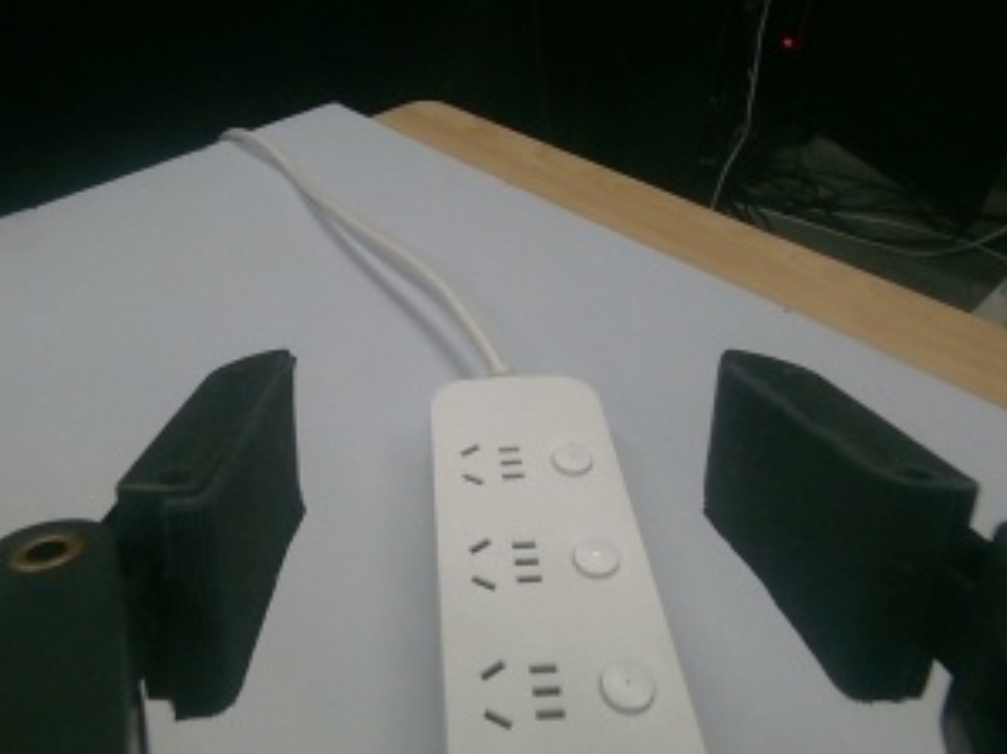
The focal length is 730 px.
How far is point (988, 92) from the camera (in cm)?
151.9
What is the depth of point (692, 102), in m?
1.760
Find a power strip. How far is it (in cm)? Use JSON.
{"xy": [564, 688], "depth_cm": 20.0}
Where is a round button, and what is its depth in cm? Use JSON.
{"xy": [631, 688], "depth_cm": 19.8}
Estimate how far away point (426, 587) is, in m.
0.262
